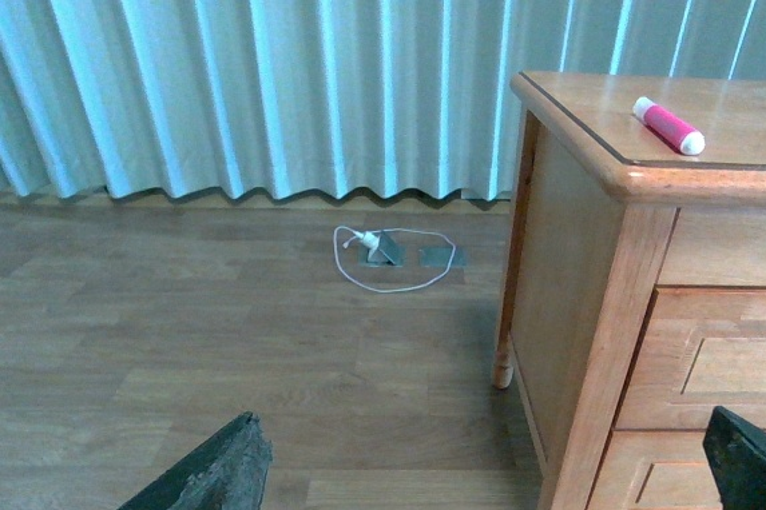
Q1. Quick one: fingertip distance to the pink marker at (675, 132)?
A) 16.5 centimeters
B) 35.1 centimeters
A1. B

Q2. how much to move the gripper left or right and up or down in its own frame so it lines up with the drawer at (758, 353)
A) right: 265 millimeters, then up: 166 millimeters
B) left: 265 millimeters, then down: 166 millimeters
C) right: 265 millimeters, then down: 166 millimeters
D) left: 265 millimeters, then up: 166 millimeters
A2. C

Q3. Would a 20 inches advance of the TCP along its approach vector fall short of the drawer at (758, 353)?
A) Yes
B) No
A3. B

